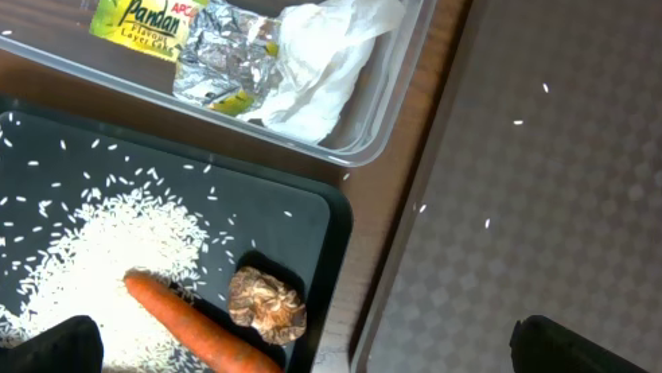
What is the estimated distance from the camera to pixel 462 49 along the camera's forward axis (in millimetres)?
330

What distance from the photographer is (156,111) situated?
0.311 m

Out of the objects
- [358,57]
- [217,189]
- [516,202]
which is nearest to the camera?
[358,57]

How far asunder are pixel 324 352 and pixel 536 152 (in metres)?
0.221

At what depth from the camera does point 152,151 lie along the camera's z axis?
309 mm

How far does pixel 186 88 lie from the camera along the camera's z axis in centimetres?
25.9

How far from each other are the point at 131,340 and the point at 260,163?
0.160 m

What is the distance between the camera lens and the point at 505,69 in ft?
1.098

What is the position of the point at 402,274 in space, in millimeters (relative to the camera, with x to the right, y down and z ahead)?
(54, 66, 333)

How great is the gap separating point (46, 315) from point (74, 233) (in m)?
0.063

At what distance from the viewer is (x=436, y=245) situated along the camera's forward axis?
335 millimetres

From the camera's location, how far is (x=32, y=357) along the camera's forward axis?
0.231 feet

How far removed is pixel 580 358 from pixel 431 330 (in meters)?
0.275

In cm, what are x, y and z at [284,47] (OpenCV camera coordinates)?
(-3.1, -9.2, 28.8)

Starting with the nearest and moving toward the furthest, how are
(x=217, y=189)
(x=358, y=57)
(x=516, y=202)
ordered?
1. (x=358, y=57)
2. (x=217, y=189)
3. (x=516, y=202)

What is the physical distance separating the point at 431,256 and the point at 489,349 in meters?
0.087

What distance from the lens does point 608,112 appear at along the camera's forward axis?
345mm

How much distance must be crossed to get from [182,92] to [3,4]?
16.5 cm

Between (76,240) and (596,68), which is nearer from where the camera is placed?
(76,240)

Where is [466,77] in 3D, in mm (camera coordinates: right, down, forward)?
(101, -82, 332)

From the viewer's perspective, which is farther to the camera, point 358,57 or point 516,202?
point 516,202

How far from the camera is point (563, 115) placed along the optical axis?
341mm

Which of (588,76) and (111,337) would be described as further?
(588,76)
